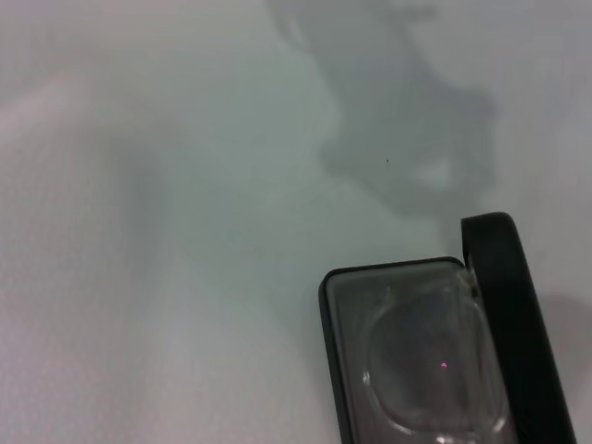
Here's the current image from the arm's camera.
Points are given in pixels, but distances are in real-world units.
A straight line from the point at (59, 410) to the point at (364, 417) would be 4.8 in long.
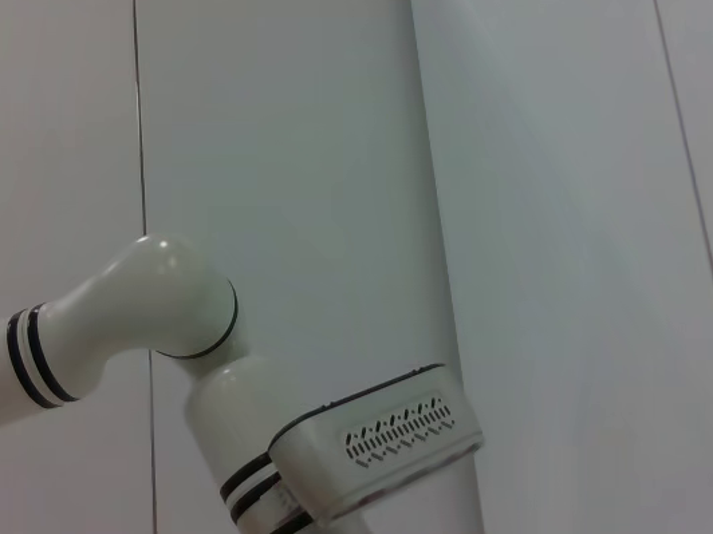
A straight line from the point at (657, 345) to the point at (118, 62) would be 26.7 in long.
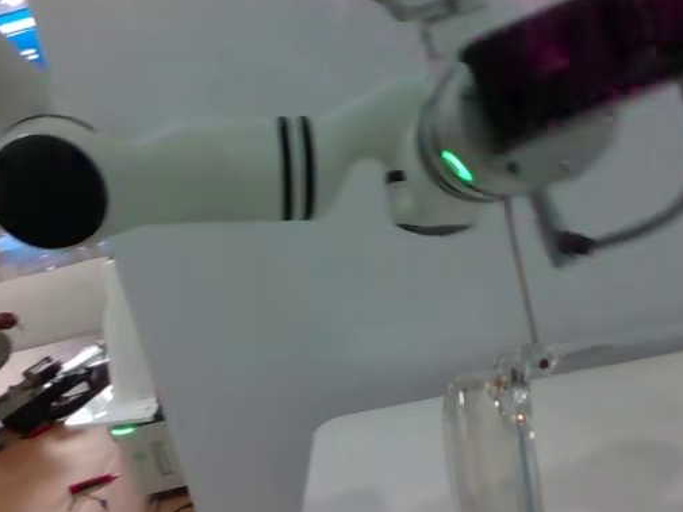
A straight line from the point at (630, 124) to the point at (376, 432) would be 14.4 in long.
